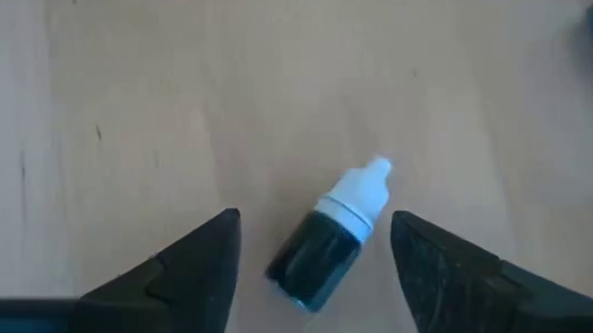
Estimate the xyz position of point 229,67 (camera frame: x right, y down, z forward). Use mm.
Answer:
(-23, -33, 122)

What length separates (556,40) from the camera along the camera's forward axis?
13.6cm

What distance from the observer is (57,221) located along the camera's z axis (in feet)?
0.356

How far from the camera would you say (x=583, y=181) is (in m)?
0.128

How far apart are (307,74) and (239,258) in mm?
65

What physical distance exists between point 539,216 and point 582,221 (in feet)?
0.051

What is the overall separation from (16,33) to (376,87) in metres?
0.121

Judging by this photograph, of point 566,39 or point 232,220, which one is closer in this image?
point 232,220

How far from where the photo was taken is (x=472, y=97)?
129 millimetres

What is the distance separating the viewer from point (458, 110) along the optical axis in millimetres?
128

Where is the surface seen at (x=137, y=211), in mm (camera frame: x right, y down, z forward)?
(-50, 14, 112)

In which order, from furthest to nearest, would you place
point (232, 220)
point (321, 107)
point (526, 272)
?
1. point (321, 107)
2. point (232, 220)
3. point (526, 272)

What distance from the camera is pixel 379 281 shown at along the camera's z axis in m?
0.116

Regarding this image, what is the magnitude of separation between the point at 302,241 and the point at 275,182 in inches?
0.98

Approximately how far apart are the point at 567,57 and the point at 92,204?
17.1cm

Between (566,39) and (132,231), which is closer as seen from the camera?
(132,231)

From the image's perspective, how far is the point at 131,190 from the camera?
0.112 meters

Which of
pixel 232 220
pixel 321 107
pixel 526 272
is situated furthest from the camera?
pixel 321 107

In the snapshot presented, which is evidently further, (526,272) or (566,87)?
(566,87)

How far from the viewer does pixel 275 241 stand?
115 millimetres

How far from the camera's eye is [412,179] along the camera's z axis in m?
0.122

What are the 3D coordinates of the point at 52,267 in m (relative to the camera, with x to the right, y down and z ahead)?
(-0.074, 0.031, 0.106)
